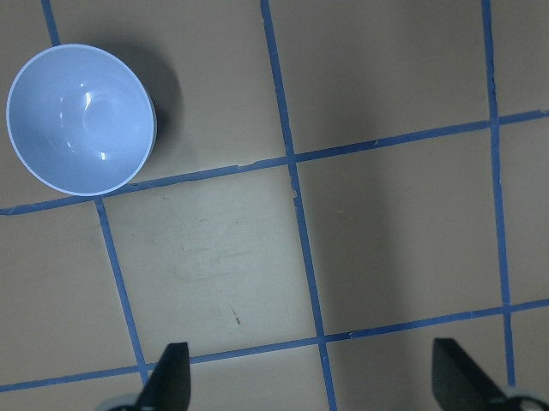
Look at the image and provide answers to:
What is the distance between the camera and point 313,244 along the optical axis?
0.502m

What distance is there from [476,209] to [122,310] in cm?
46.6

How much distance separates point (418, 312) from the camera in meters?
0.528

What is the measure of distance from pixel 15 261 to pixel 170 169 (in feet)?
0.767

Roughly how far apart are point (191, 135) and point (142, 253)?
0.531 feet

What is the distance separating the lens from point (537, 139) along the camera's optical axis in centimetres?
46.9

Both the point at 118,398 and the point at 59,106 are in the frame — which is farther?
the point at 118,398

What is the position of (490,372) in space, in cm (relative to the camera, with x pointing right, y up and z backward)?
(28.5, -23.0, -54.7)

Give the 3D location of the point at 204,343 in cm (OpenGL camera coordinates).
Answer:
(-10.1, -18.4, -52.8)

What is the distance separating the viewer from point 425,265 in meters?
0.514

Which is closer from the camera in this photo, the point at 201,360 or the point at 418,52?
the point at 418,52

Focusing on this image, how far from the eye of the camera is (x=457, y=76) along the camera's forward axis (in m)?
0.450

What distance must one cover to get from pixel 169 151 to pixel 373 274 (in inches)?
11.69

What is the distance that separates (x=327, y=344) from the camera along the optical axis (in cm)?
52.9

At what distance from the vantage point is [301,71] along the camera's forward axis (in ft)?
1.476

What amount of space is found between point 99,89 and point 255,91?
17.6 centimetres

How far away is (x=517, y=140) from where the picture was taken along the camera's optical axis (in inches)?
18.49

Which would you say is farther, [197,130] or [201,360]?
[201,360]

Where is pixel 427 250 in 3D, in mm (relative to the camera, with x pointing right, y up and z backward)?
(185, -59, -508)

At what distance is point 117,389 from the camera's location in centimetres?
54.8

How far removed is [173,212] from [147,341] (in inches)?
7.08
